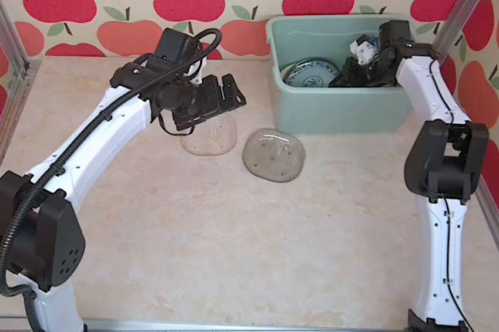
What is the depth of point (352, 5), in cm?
113.9
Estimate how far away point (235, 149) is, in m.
1.041
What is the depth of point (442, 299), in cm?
66.6
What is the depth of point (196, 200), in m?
0.964
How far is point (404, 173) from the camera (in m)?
0.734
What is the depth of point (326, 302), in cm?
82.8
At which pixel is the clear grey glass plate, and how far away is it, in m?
(271, 154), 1.047 m
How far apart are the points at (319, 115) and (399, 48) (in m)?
0.298
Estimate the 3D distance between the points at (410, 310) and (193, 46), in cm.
56.5
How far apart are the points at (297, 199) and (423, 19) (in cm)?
61.7
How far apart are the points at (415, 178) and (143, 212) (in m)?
0.553
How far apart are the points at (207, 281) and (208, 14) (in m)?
0.663
